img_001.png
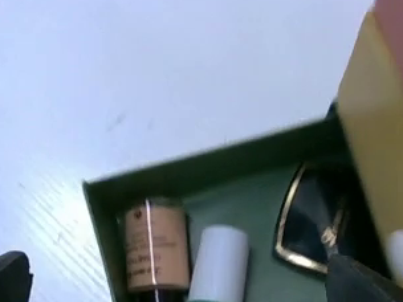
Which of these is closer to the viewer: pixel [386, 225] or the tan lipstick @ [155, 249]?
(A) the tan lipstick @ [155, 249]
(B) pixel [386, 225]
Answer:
B
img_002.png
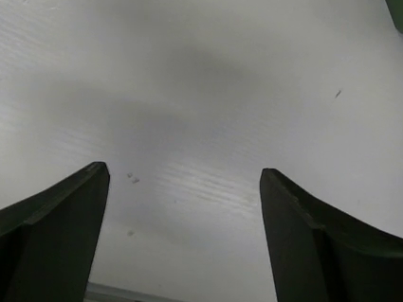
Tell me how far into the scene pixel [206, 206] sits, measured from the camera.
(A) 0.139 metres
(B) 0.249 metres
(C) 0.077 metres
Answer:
B
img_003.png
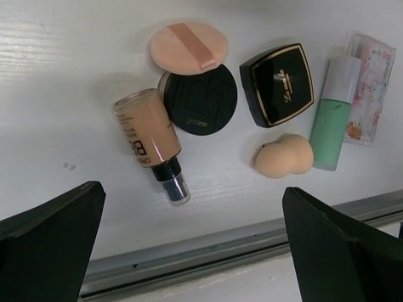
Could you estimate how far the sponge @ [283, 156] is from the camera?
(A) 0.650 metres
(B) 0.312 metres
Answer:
B
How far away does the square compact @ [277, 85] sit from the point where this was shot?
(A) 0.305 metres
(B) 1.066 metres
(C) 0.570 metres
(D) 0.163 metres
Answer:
A
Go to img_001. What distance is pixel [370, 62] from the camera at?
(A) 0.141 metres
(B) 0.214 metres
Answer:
B
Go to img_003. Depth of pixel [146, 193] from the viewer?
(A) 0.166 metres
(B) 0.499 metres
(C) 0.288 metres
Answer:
C
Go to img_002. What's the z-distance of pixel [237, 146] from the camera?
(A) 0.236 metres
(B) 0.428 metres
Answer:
A
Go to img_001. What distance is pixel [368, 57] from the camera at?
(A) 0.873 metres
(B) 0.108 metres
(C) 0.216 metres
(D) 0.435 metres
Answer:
C
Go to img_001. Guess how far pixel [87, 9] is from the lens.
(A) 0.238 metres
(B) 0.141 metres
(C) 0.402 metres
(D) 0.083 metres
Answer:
C
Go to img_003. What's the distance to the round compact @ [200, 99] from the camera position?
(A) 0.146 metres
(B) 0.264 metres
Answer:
B
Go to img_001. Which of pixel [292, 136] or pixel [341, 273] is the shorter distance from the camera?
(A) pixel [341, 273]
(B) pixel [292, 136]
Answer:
A
